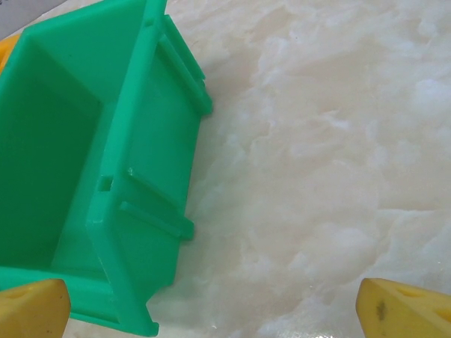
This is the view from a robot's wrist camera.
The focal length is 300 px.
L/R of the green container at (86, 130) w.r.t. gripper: Left
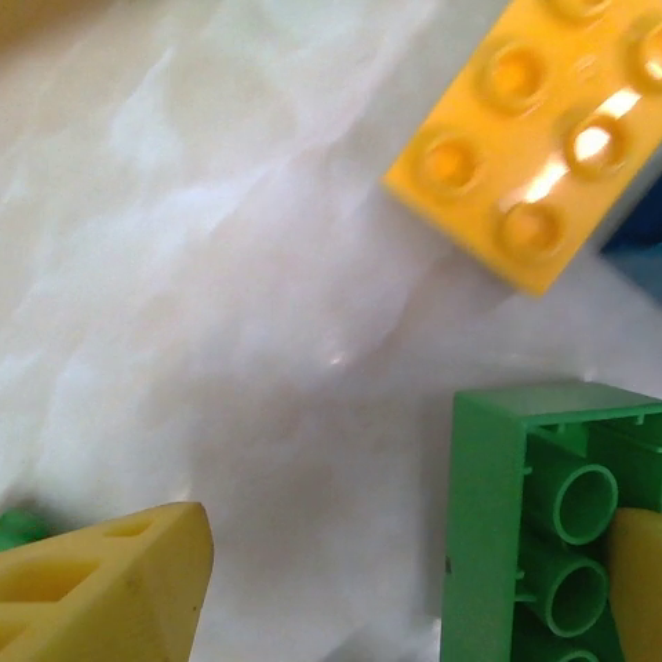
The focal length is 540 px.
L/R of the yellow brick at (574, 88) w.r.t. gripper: Right
